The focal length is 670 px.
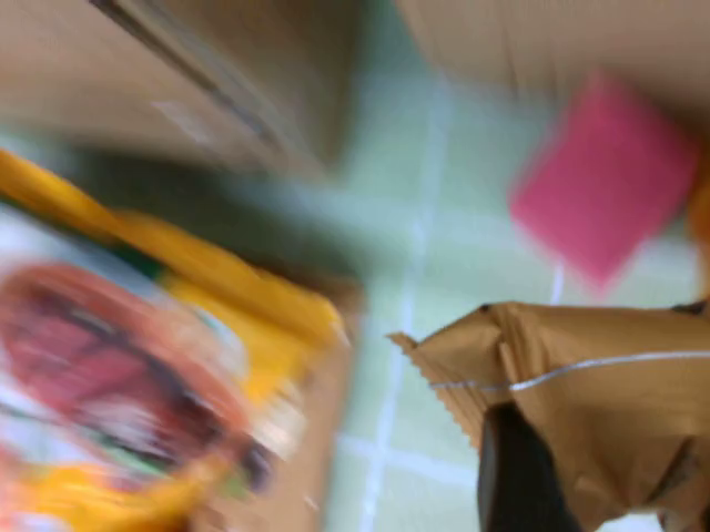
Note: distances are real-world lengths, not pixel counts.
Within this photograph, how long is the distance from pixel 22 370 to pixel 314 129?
0.119 metres

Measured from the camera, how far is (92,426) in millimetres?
205

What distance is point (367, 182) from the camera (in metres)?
0.266

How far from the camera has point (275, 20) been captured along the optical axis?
18.8 cm

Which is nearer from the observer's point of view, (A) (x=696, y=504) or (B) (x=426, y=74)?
(A) (x=696, y=504)

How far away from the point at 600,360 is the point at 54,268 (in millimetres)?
167

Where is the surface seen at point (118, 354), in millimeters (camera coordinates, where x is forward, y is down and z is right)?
(209, 23, -72)

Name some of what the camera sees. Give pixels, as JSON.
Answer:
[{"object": "tan snack packet", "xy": [577, 388]}]

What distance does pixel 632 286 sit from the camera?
0.774 ft

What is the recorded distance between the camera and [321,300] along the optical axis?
0.810ft

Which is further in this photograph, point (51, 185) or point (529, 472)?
point (51, 185)

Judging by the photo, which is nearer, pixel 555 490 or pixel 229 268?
pixel 555 490

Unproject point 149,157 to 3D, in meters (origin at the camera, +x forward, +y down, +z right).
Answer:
(0.296, -0.054, -0.089)

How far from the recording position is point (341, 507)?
0.258 m

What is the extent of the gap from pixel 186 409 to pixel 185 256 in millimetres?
55

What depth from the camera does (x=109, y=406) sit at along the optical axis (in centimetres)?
20.6

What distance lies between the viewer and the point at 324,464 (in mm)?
247

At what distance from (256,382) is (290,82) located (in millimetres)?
95
